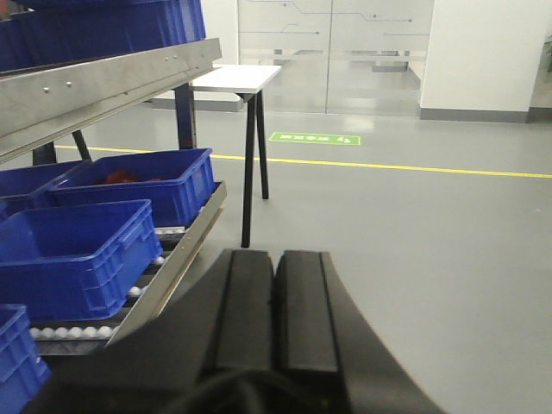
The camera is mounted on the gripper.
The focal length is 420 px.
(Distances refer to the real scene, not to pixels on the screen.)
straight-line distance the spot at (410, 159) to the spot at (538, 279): 1.46 meters
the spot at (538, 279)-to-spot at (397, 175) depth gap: 1.07 meters
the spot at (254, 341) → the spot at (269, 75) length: 1.99 meters
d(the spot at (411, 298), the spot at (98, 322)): 1.12 meters
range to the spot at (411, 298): 1.60 meters
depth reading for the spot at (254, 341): 0.08 meters
